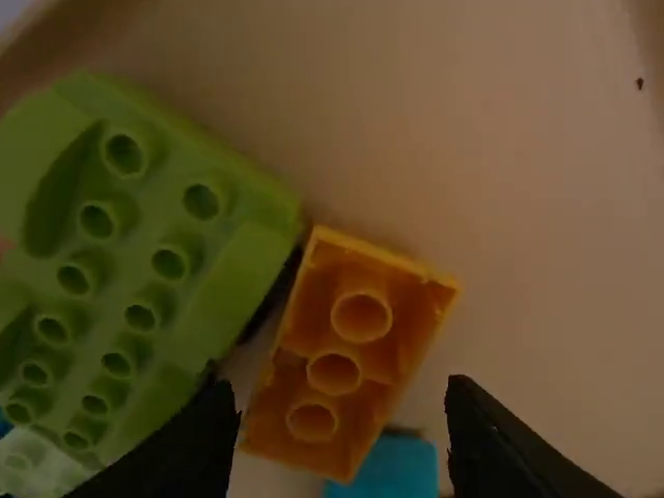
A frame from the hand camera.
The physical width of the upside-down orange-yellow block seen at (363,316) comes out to 3.1 cm.
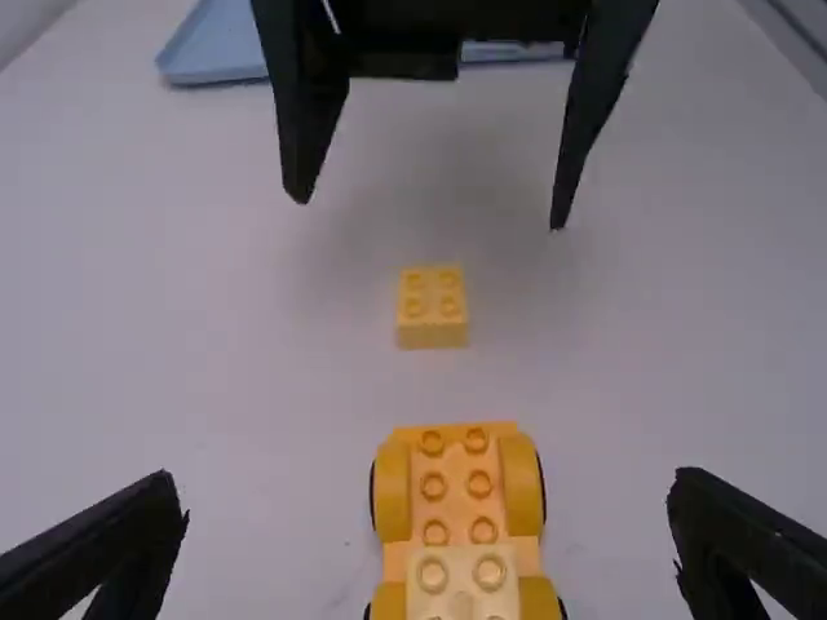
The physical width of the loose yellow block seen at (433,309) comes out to 3.2 cm.
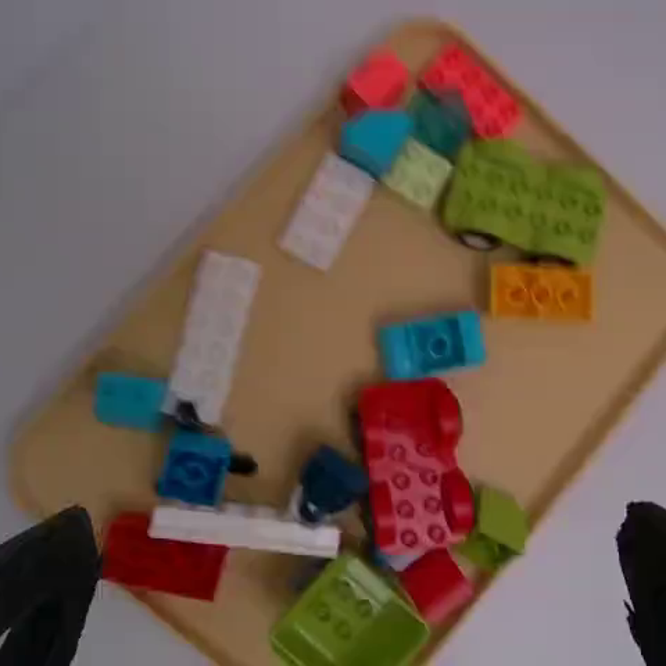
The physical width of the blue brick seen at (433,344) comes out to 3.5 cm.
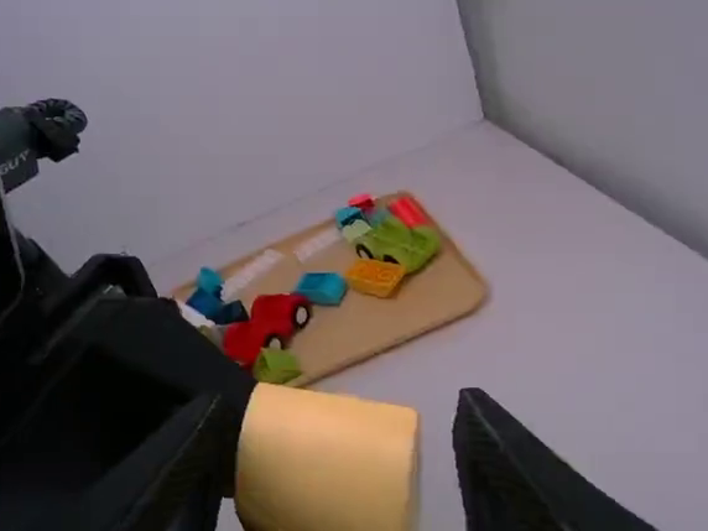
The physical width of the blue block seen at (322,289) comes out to 3.6 cm.
